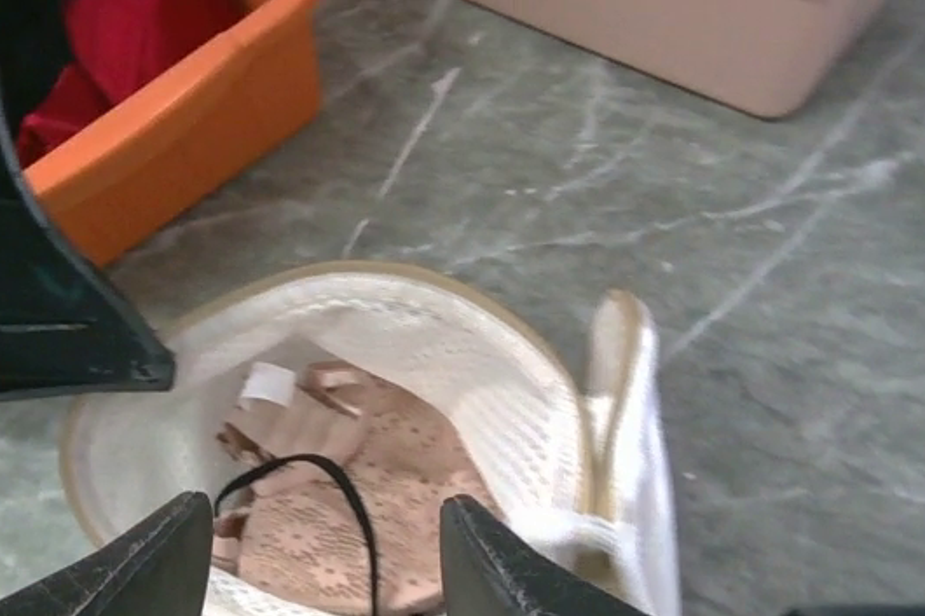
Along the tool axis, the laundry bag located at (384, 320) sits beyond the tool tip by 117 mm.
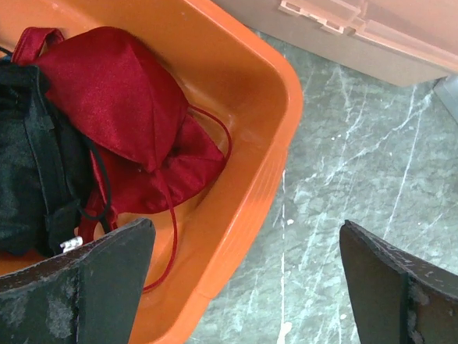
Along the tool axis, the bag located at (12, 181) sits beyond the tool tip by 65 mm.
